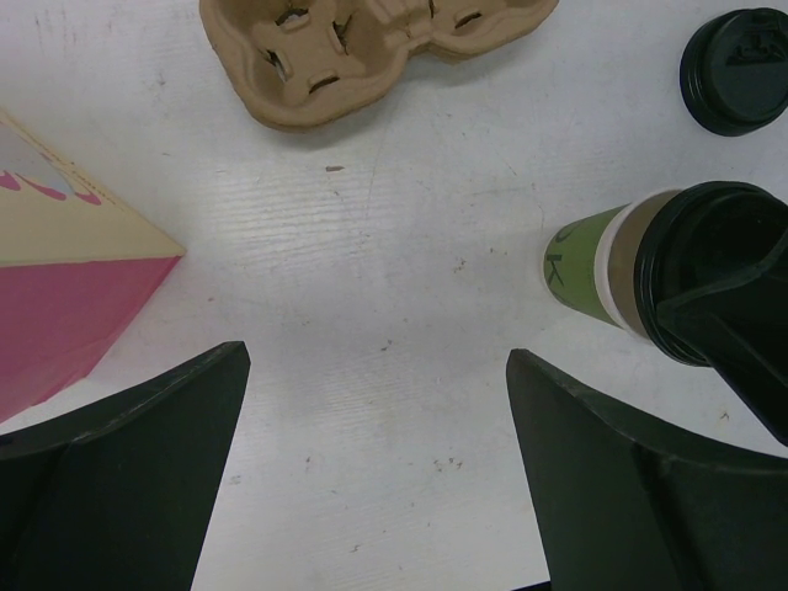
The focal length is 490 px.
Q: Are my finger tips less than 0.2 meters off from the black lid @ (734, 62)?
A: nope
